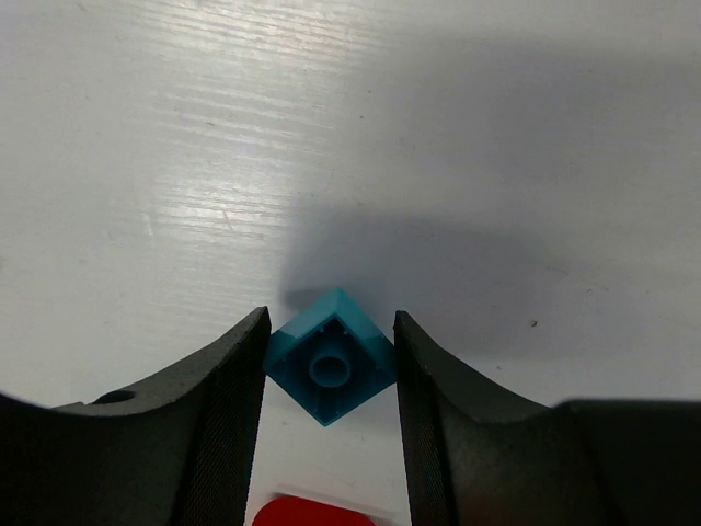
Query: I need to know which is nearer the camera, the spot at pixel (481, 331) or the spot at pixel (173, 506).
a) the spot at pixel (481, 331) b) the spot at pixel (173, 506)
Result: b) the spot at pixel (173, 506)
Query: Quick one: the spot at pixel (669, 441) or the spot at pixel (257, 241), which is farther out from the camera?
a) the spot at pixel (257, 241) b) the spot at pixel (669, 441)
Result: a) the spot at pixel (257, 241)
Query: What is the distance between the spot at pixel (481, 331) and the spot at pixel (214, 128), measured point to point?
a) 7 cm b) 12 cm
Result: b) 12 cm
